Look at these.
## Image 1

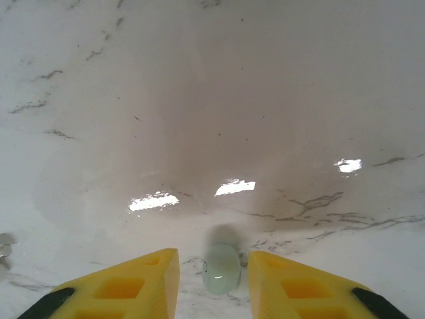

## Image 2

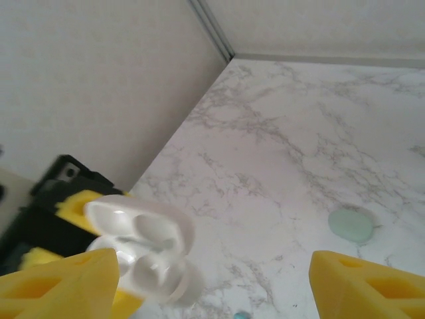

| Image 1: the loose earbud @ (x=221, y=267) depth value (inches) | 4.0 |
